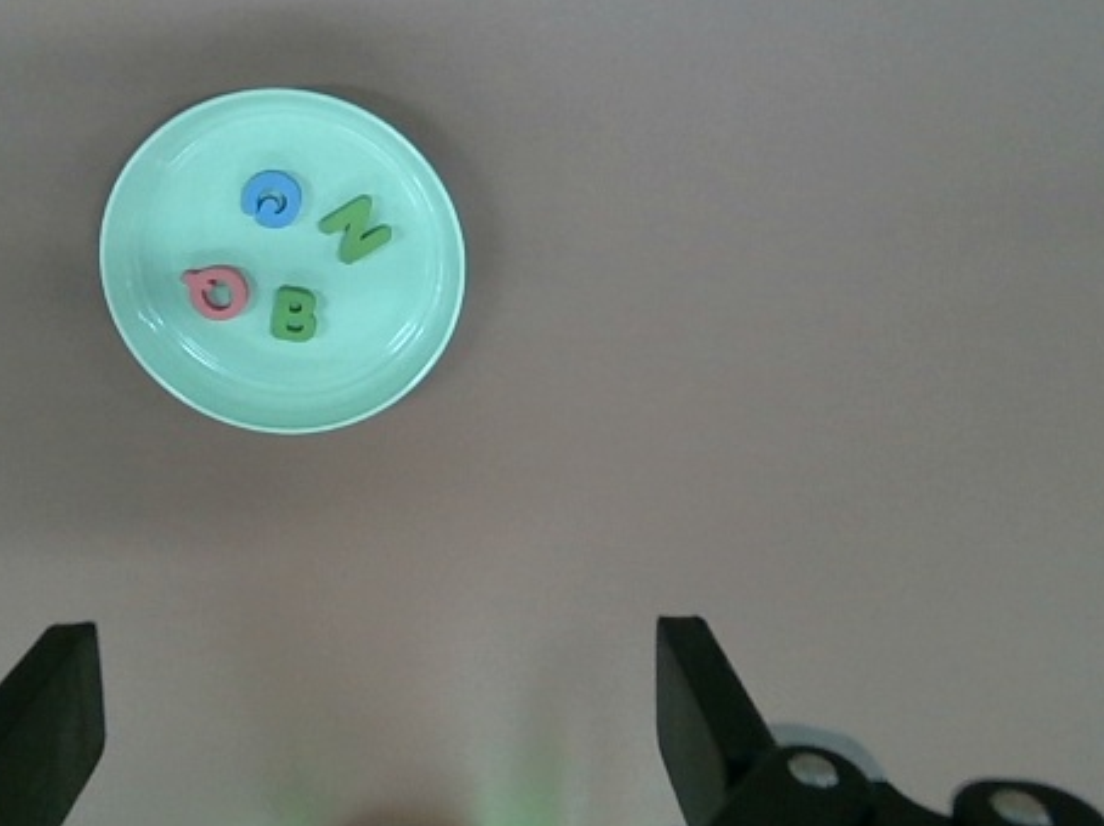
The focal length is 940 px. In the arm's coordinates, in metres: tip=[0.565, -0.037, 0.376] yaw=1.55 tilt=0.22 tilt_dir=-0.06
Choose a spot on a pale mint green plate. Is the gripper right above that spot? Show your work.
Pale mint green plate: at (390, 307)
Going straight down, the gripper lands at: (418, 179)
Error right in the picture ≈ -0.018 m
Error up in the picture ≈ -0.076 m
Picture right, in the arm's axes = (cos(yaw), sin(yaw)) = (cos(1.55), sin(1.55)) = (0.021, 1.000)
Picture up, in the arm's axes = (-sin(yaw), cos(yaw)) = (-1.000, 0.021)
Move = error right × picture right + error up × picture up = -0.018 × (0.021, 1.000) + (-0.076) × (-1.000, 0.021) = (0.076, -0.020) m
New position = tip + move = (0.565, -0.037) + (0.076, -0.020) = (0.641, -0.057) m
Distance to move = √(0.076² + (-0.020)²) = 0.079 m
Lined up (within 0.02 m)? 0.079 ≥ 0.02, so no
